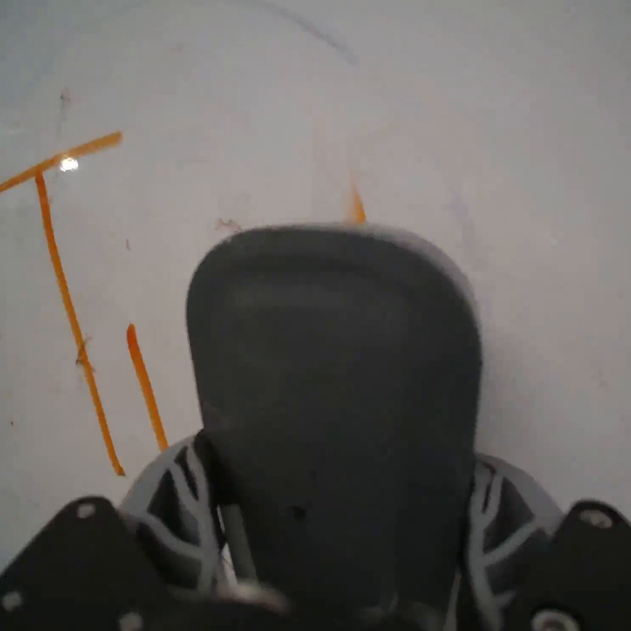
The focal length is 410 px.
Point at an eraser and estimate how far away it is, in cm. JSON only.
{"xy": [332, 352], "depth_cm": 7.2}
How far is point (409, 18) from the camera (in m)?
0.086
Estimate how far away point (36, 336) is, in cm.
14.9
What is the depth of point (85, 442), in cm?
15.3
